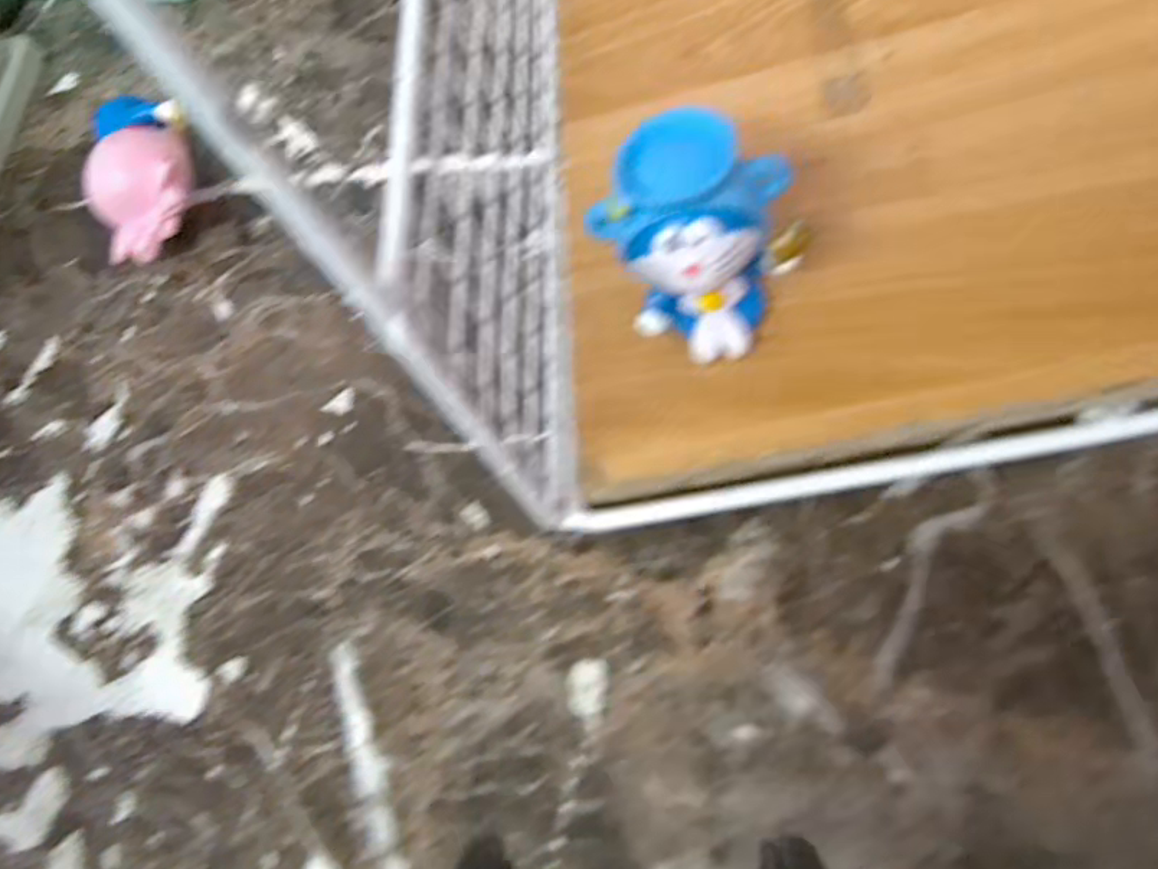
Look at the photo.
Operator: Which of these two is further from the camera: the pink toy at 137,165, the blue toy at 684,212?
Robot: The pink toy.
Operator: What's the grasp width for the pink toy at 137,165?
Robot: 3.2 cm.
